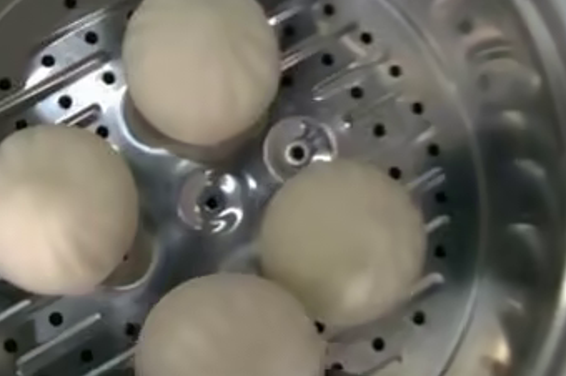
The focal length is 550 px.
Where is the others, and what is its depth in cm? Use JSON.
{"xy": [200, 35], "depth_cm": 23.4}
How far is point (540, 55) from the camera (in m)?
0.213
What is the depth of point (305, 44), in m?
0.279
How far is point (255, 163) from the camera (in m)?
0.273
